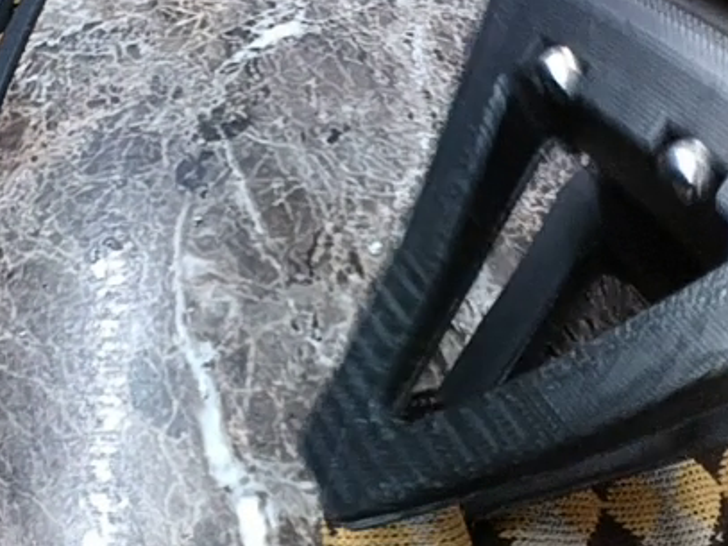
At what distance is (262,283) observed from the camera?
0.439 feet

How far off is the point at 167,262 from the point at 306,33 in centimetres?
8.7

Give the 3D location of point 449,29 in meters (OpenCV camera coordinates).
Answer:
(0.028, -0.078, 0.184)

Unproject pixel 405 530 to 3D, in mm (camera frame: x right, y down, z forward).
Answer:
(7, 41, 91)

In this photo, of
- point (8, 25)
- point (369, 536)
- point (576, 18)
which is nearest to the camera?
point (576, 18)

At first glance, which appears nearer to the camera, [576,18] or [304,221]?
[576,18]

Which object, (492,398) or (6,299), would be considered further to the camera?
(6,299)

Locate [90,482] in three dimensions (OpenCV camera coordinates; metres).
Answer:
(-0.054, 0.041, 0.108)

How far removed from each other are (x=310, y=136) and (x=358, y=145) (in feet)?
0.042

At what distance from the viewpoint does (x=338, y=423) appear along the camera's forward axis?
0.082 meters

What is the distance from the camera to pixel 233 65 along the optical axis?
0.547ft

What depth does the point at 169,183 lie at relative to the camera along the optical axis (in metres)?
0.144

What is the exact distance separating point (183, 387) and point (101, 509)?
3.0 cm

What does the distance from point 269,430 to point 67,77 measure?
0.392ft

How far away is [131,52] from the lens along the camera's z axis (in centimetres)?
16.7

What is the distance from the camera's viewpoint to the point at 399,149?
0.156 metres

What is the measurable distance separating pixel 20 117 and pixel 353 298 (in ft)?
0.356

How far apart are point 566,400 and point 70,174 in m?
0.132

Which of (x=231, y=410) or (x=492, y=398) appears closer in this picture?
(x=492, y=398)

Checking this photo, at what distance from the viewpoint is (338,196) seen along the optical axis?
0.483 ft

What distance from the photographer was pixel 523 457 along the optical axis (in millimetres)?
63

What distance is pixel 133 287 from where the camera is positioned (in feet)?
0.426

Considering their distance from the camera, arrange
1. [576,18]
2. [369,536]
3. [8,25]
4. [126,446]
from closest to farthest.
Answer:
[576,18]
[369,536]
[126,446]
[8,25]
